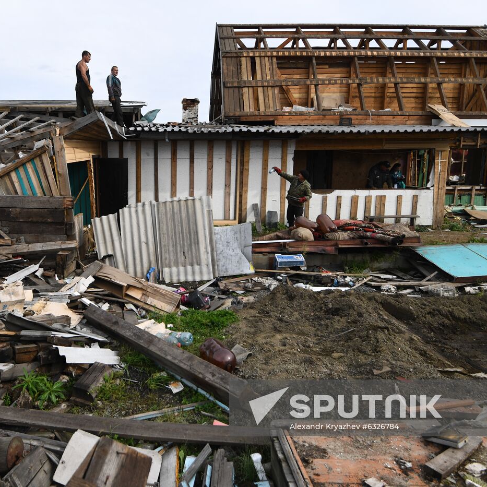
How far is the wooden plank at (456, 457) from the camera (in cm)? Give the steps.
Endpoints: (427, 474), (481, 438)
True span ≈ 44.6 cm
Span in the image = √((481 − 427)² + (474 − 438)²) = 65 px
Focal length ≈ 420 px
Distance from the camera = focal length × true span / span in the image = 420 × 44.6 / 65 = 288.2 cm
